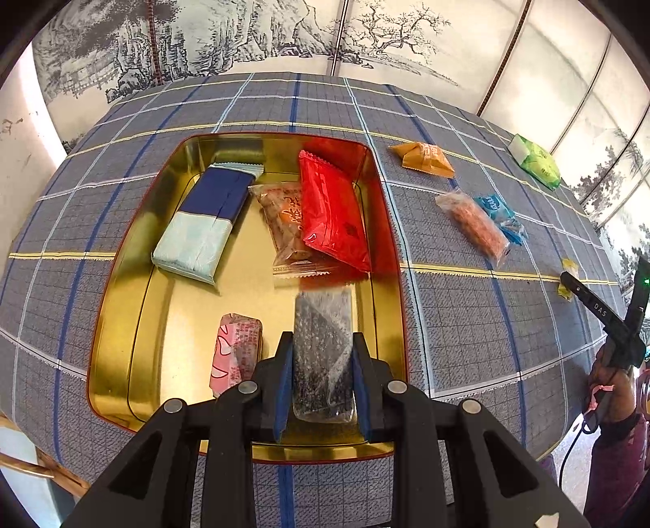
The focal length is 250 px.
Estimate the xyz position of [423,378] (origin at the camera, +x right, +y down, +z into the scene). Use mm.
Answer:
(73, 75, 162)

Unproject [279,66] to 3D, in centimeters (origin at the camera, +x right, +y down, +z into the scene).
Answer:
(-11.7, -56.4, 48.9)

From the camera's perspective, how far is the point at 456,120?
1.402 ft

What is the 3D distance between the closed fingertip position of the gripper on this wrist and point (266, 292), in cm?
6.8

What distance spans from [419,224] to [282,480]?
0.25 metres

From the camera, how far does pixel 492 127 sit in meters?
0.49

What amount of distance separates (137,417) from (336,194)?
0.23 metres

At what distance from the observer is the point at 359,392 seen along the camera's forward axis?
81 millimetres

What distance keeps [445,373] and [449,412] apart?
0.12 m

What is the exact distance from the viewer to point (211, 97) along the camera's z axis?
1.079ft

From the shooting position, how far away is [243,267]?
0.612 ft

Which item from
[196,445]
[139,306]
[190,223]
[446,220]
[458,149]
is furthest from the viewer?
[458,149]

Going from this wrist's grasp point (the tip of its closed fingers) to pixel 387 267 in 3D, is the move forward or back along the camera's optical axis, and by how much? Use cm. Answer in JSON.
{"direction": "forward", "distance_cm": 2.6}

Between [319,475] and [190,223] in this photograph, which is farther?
[190,223]

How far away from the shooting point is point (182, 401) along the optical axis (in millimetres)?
65

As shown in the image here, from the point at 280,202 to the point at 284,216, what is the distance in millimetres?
15

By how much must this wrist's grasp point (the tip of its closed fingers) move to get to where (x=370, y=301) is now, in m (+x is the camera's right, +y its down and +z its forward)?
(0.035, -0.016, 0.051)

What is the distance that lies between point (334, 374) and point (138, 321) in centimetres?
15.1

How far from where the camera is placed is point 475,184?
29.7cm

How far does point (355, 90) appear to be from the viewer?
402mm

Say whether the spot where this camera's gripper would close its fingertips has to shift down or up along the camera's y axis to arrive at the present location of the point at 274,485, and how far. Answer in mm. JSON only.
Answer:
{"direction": "down", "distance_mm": 98}

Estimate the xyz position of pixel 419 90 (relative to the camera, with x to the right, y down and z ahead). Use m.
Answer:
(0.287, -0.552, 0.551)

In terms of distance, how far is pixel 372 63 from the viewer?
495 millimetres

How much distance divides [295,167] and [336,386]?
0.668 ft

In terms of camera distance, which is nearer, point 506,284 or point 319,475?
point 319,475

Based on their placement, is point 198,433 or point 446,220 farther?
point 446,220

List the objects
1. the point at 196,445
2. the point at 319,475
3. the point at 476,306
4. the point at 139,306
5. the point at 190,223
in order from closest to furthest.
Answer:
the point at 196,445, the point at 319,475, the point at 139,306, the point at 190,223, the point at 476,306
